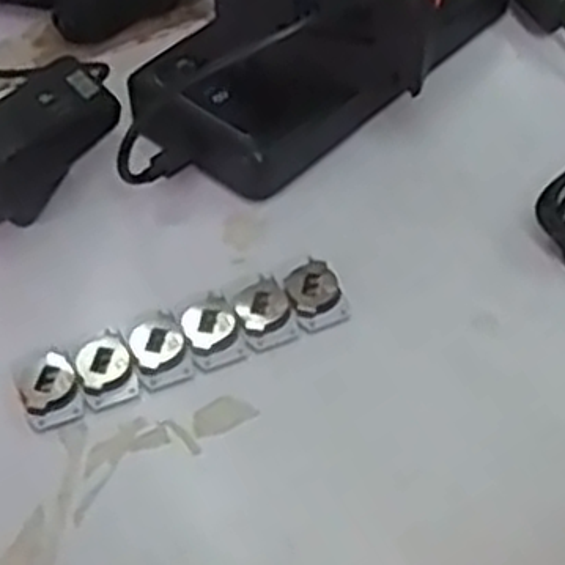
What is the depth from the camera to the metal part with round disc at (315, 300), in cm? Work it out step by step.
Edge pixels: (302, 263), (329, 327)
Actual span across the view ≈ 2.2 cm
Span in pixels = √((329 − 302)² + (327 − 263)²) = 69 px
Focal length ≈ 1080 px
Depth = focal length × actual span ÷ span in pixels = 1080 × 2.2 ÷ 69 = 34.4 cm
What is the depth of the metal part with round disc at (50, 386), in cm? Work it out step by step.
Edge pixels: (42, 354), (66, 422)
Actual span across the view ≈ 2.2 cm
Span in pixels = √((66 − 42)² + (422 − 354)²) = 72 px
Depth = focal length × actual span ÷ span in pixels = 1080 × 2.2 ÷ 72 = 33.0 cm
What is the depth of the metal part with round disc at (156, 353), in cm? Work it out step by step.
Edge pixels: (147, 320), (170, 384)
Actual span across the view ≈ 2.1 cm
Span in pixels = √((170 − 147)² + (384 − 320)²) = 68 px
Depth = focal length × actual span ÷ span in pixels = 1080 × 2.1 ÷ 68 = 33.4 cm
